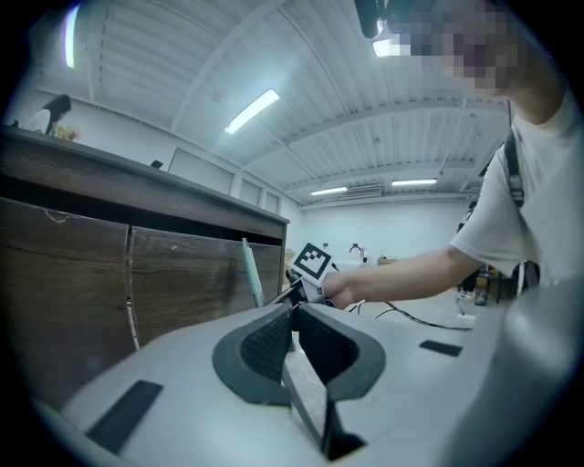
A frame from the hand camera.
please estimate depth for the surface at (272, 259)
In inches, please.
16.5
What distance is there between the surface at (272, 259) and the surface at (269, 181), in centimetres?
418.0
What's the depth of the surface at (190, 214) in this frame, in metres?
0.218
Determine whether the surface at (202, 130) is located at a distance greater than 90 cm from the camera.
Yes.
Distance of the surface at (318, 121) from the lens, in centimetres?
205.9
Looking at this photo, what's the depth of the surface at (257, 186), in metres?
4.083
